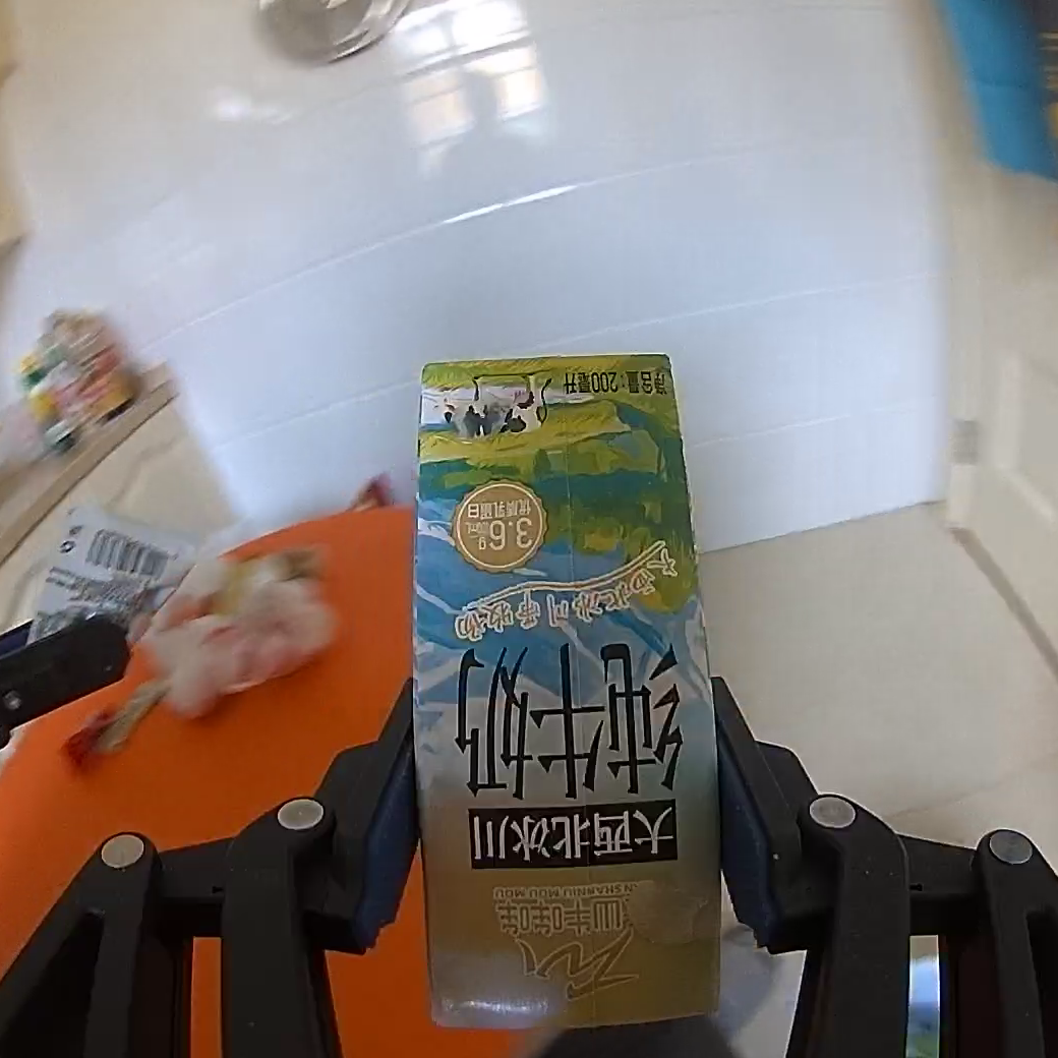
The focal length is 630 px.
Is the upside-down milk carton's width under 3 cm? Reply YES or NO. NO
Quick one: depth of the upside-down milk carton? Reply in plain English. The camera's distance to the upside-down milk carton comes out to 9.5 cm.
